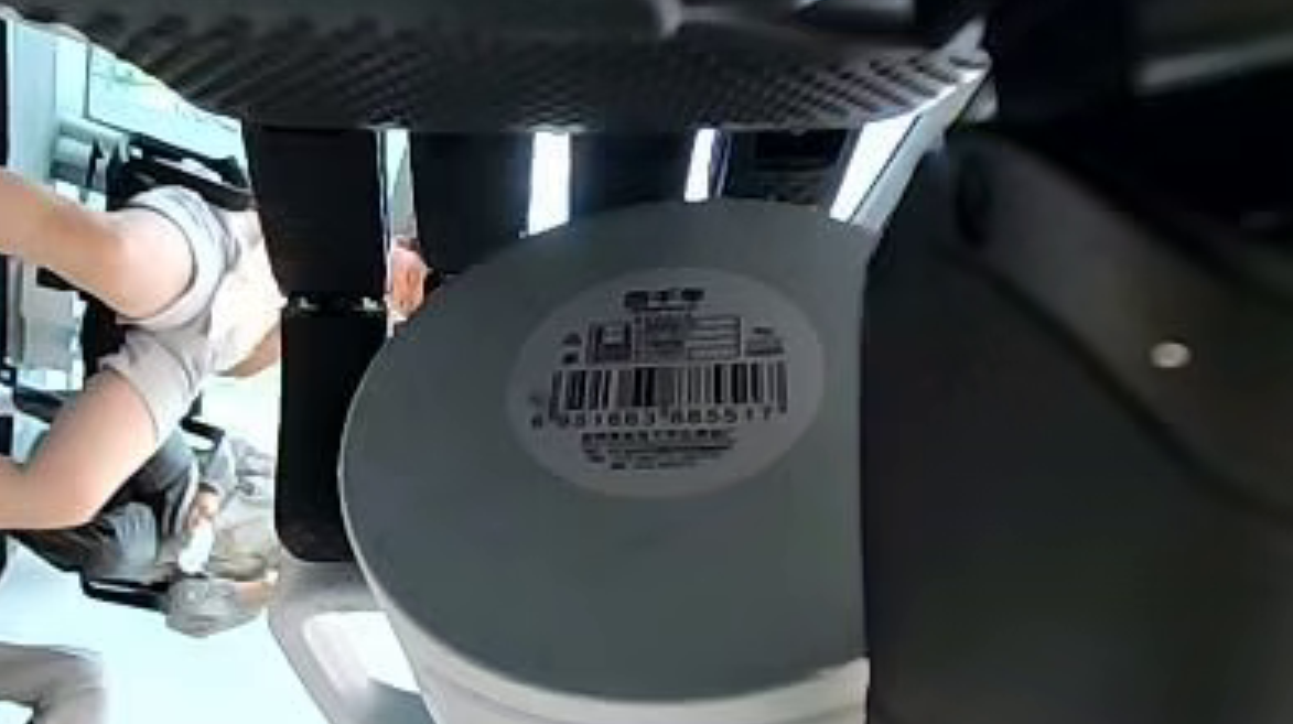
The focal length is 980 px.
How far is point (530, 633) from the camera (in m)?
0.078
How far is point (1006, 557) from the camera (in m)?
0.053
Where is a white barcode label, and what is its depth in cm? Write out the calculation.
Position in the image: (672, 385)
Endpoints: (510, 381), (818, 381)
Size in the image = 818 - 510 = 308 px
Actual size ≈ 2.8 cm
Depth = focal length * actual size / size in the image = 980 * 2.8 / 308 = 8.9 cm
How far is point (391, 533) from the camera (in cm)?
8.7
